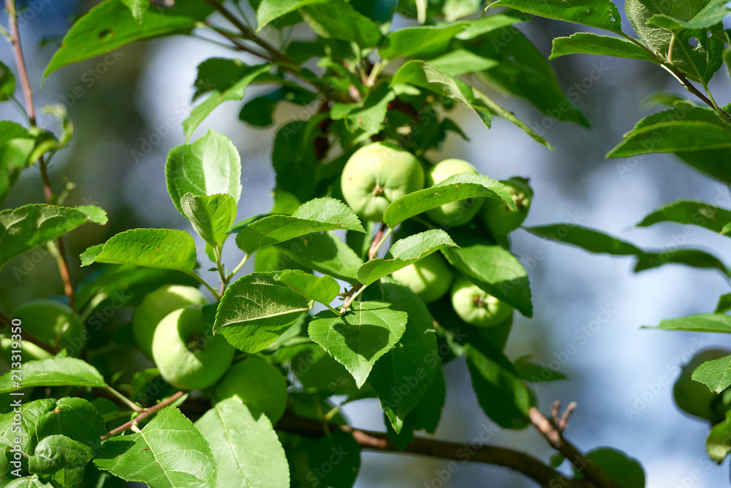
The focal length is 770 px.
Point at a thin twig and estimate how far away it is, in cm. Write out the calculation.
Position in the image: (142, 415)
Edge pixels: (101, 440), (183, 392)
Apparent size = √((183 - 101)² + (440 - 392)²) = 95 px
Physical size ≈ 4.8 cm
Distance = focal length × physical size / apparent size = 770 × 4.8 / 95 = 38.9 cm
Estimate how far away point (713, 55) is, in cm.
36.8
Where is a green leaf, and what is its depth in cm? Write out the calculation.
Position in the image: (457, 94)
Edge pixels: (401, 66), (550, 146)
Apparent size = √((550 - 401)² + (146 - 66)²) = 169 px
Physical size ≈ 9.3 cm
Distance = focal length × physical size / apparent size = 770 × 9.3 / 169 = 42.4 cm
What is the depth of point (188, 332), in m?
0.398
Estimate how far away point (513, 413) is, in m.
0.464
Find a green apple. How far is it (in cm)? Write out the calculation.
Position in the image: (379, 178)
Edge pixels: (345, 198), (415, 157)
Apparent size = √((415 - 345)² + (198 - 157)²) = 81 px
Physical size ≈ 4.5 cm
Distance = focal length × physical size / apparent size = 770 × 4.5 / 81 = 42.8 cm
